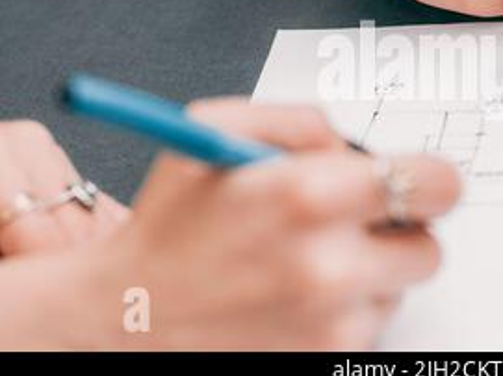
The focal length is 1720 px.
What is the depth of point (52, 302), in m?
0.500
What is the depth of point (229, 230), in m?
0.461
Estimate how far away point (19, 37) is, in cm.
72.8
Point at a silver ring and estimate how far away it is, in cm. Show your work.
Pixel: (396, 191)
Edge pixels: (385, 158), (403, 225)
Span in pixels = √((403 − 385)² + (225 − 158)²) = 69 px
Physical span ≈ 1.9 cm
Depth = focal length × physical span ÷ span in pixels = 1720 × 1.9 ÷ 69 = 47.4 cm
